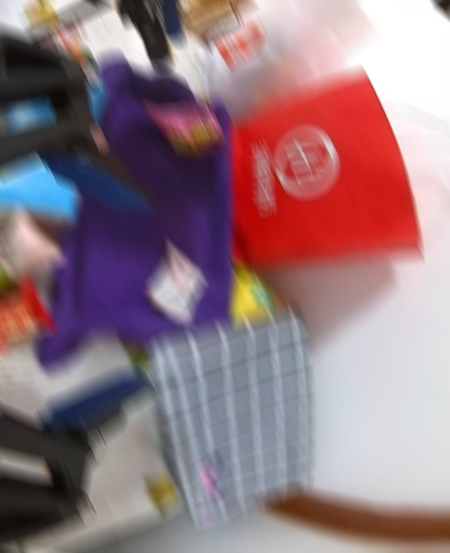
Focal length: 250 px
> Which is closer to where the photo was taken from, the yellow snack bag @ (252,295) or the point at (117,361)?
the point at (117,361)
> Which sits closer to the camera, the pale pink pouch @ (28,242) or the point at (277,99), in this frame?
the pale pink pouch @ (28,242)
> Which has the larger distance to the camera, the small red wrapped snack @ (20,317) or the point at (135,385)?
the small red wrapped snack @ (20,317)
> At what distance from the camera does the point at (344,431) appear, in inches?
12.6 inches
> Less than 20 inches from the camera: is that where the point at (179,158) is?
yep
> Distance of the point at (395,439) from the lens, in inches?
10.2 inches
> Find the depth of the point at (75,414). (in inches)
2.3 inches
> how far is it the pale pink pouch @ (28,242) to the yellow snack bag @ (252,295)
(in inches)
11.0 inches
